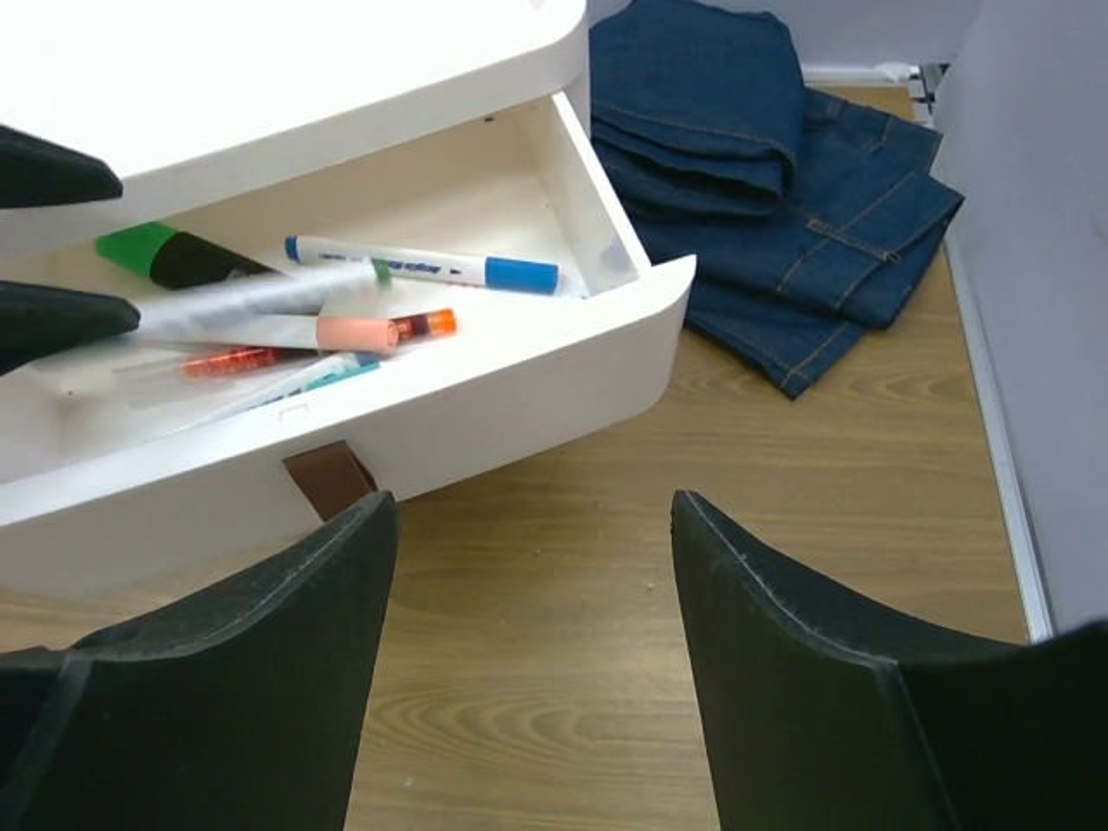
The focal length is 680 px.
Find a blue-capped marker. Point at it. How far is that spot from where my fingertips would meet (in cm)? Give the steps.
Where the fingertips would meet: at (530, 509), depth ≈ 14.9 cm
Blue-capped marker: at (494, 272), depth ≈ 28.9 cm
Forward = object depth − fingertip depth = 28.9 − 14.9 = 14.0 cm
Right of the fingertips ≈ -2.1 cm
Down from the fingertips ≈ -8.2 cm
Distance = √(forward² + right² + down²) = √(14.0² + (-2.1)² + (-8.2)²) = 16.4 cm
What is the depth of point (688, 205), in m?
0.47
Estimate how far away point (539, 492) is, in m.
0.43
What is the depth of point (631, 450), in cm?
43.5
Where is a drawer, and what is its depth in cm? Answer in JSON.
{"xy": [116, 497], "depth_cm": 19.9}
